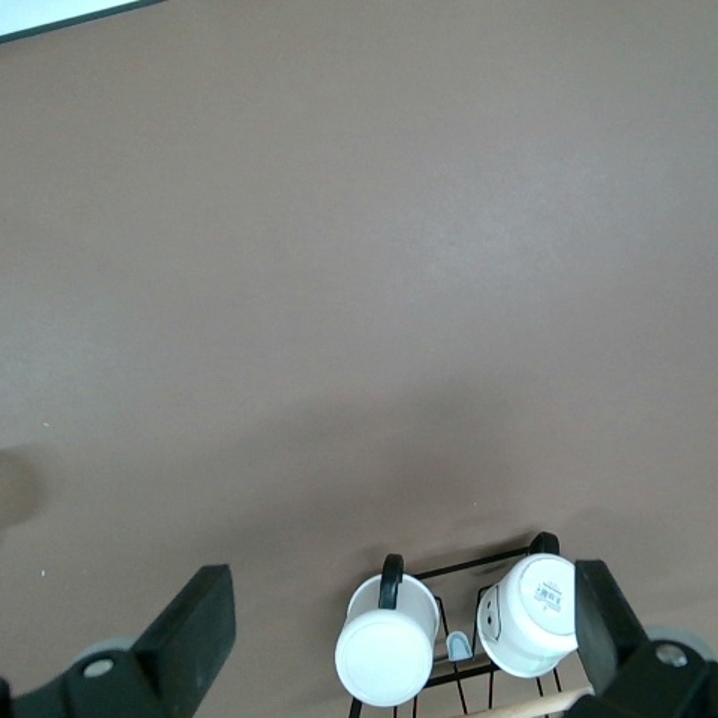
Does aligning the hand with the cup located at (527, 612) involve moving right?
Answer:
yep
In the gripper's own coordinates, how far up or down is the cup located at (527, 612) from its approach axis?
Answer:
down: 20.6 cm
